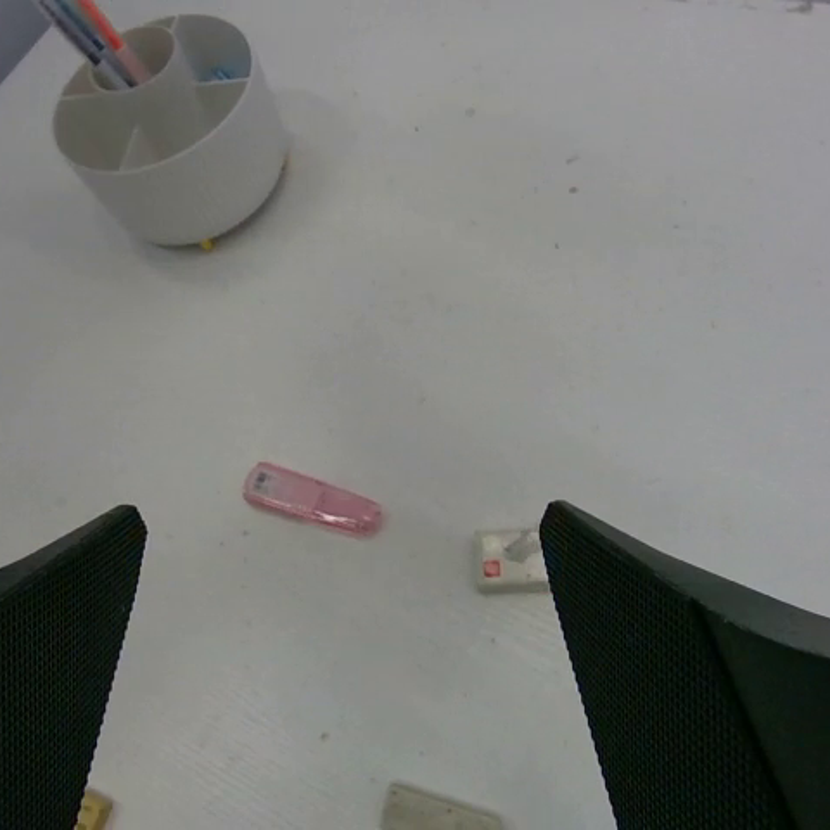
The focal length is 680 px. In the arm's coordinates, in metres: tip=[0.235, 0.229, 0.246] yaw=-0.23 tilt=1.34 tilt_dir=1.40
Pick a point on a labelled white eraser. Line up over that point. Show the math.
Labelled white eraser: at (509, 561)
Where the gripper would land: (458, 651)
Offset right in the picture ≈ 0.030 m
Offset up in the picture ≈ 0.042 m
Picture right, in the arm's axes = (cos(yaw), sin(yaw)) = (cos(-0.23), sin(-0.23)) = (0.974, -0.228)
Picture up, in the arm's axes = (-sin(yaw), cos(yaw)) = (0.228, 0.974)
Move = offset right × picture right + offset up × picture up = 0.030 × (0.974, -0.228) + 0.042 × (0.228, 0.974) = (0.039, 0.034) m
Goal = tip + move = (0.235, 0.229) + (0.039, 0.034) = (0.274, 0.263) m
Length of the move = √(0.039² + 0.034²) = 0.052 m
Already lined up (within 0.02 m)? 0.052 ≥ 0.02, so no
